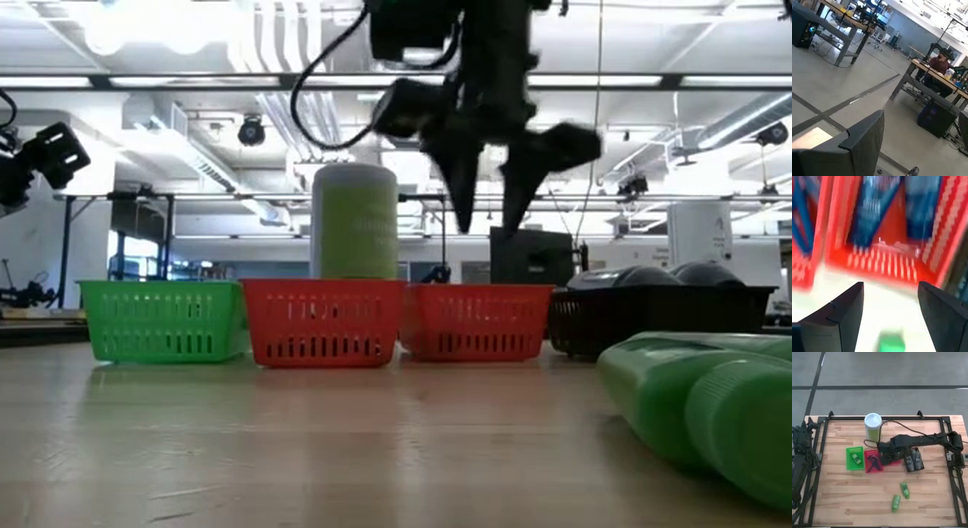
distance from camera to the seated person seen at column 938, row 66: 2.70 m
camera range to the surface at column 859, row 116: 2.05 m
the surface at column 833, row 32 z-depth: 2.98 m
the surface at column 882, row 125 distance to camera: 0.10 m
the surface at column 941, row 123 observed depth: 2.47 m
camera range to the surface at column 838, row 100: 2.18 m
